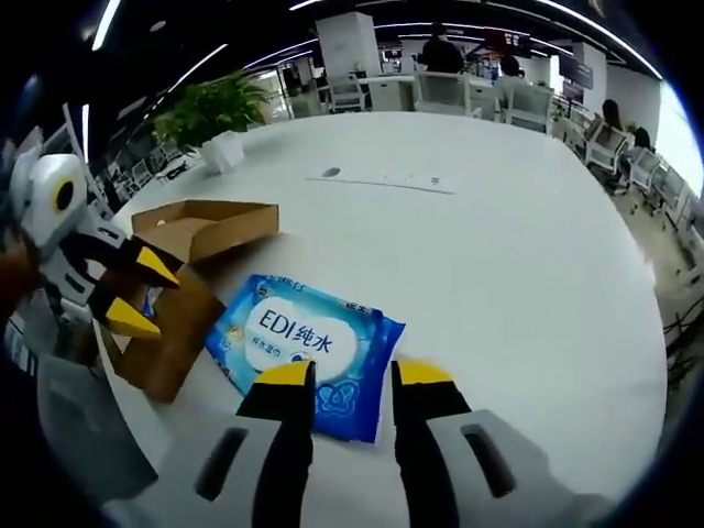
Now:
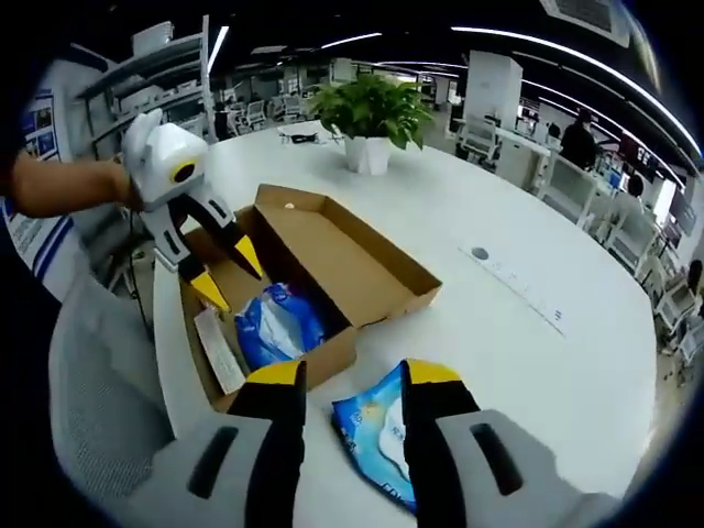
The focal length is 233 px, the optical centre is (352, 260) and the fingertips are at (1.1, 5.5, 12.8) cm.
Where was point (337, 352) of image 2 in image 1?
[198, 301]
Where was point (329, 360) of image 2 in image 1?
[198, 313]
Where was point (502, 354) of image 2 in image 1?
[370, 236]
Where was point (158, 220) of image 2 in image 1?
[57, 267]
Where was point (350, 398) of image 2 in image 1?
[212, 328]
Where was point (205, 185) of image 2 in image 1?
[90, 215]
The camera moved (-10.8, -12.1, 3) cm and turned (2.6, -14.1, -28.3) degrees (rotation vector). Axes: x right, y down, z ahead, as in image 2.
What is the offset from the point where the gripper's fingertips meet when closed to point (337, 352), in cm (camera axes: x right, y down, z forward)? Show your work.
In image 1: (198, 301)
Lens distortion: too large to triangulate
Depth by eye ≈ 21.6 cm
Right of the camera ≈ -1.5 cm
Down from the camera ≈ 9.1 cm
Offset = (right, down, depth) - fingertips = (-1.5, 9.1, 21.6) - (1.1, 5.5, 12.8) = (-2.6, 3.6, 8.8) cm
Would closing now pinch that exact spot? no
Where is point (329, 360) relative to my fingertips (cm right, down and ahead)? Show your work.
In image 1: (198, 313)
Lens distortion: too large to triangulate
Depth by eye ≈ 21.6 cm
Right of the camera ≈ -2.3 cm
Down from the camera ≈ 10.0 cm
Offset = (right, down, depth) - fingertips = (-2.3, 10.0, 21.6) - (1.1, 5.5, 12.8) = (-3.4, 4.5, 8.8) cm
Would closing now pinch that exact spot? no
